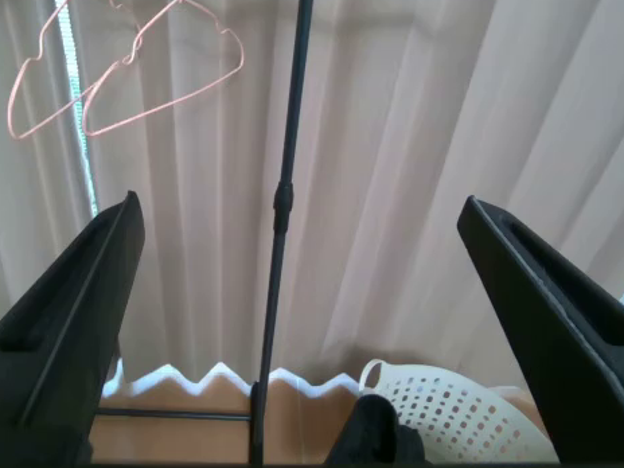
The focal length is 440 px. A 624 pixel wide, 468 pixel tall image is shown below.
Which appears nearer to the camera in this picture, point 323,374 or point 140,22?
point 140,22

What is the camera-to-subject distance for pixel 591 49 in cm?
88.3

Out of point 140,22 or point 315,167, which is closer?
point 140,22

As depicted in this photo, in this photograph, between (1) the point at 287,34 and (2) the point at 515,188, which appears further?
(2) the point at 515,188

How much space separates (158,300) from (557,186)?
3.464 ft

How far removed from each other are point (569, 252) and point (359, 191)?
60.8cm

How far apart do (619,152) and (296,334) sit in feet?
3.086

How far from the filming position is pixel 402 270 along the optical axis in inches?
46.60

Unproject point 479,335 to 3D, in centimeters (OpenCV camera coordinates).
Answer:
(51.1, 31.2, 139.2)

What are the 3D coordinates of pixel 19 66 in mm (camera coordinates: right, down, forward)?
(-583, -335, 816)

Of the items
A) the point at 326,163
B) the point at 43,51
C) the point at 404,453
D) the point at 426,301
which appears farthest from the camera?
the point at 426,301

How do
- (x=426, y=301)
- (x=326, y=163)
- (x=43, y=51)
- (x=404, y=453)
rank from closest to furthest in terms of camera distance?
1. (x=43, y=51)
2. (x=404, y=453)
3. (x=326, y=163)
4. (x=426, y=301)

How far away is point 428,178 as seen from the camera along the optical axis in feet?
3.354

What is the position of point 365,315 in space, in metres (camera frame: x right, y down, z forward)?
(0.155, 0.241, 1.316)

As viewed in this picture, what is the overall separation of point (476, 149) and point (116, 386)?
48.22 inches

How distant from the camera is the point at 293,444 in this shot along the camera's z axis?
1278mm

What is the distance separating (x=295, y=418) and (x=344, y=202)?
723 mm

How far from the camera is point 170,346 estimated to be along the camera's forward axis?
131.3cm

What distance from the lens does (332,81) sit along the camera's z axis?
0.908 m

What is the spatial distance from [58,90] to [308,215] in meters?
0.624

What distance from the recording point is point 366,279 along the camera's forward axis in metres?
1.222

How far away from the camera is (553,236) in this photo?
1163 millimetres

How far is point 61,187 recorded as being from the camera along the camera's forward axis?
3.121 feet
